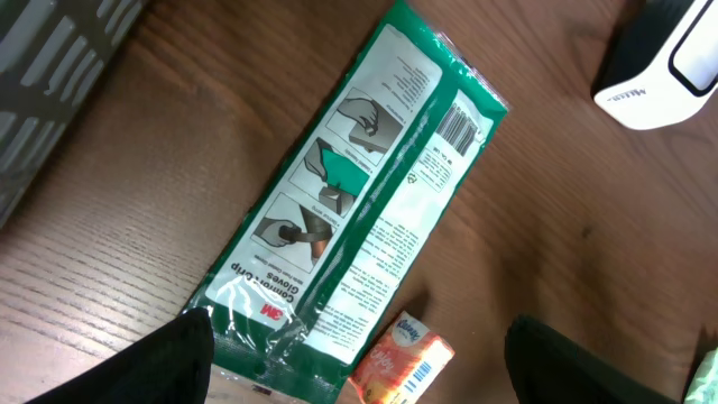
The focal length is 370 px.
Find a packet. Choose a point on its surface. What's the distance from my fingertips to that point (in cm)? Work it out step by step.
Where the fingertips would meet: pixel (358, 331), depth ≈ 9.5 cm
Packet: pixel (297, 287), depth ≈ 26.5 cm
Forward = object depth - fingertip depth = 26.5 - 9.5 = 17.0 cm
Right of the fingertips ≈ -4.6 cm
Down from the fingertips ≈ 2.8 cm
Total distance = √(forward² + right² + down²) = √(17.0² + (-4.6)² + 2.8²) = 17.8 cm
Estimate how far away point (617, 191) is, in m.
0.412
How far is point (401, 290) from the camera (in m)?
0.314
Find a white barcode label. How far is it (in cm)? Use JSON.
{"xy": [457, 129], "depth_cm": 30.7}
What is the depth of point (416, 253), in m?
0.305
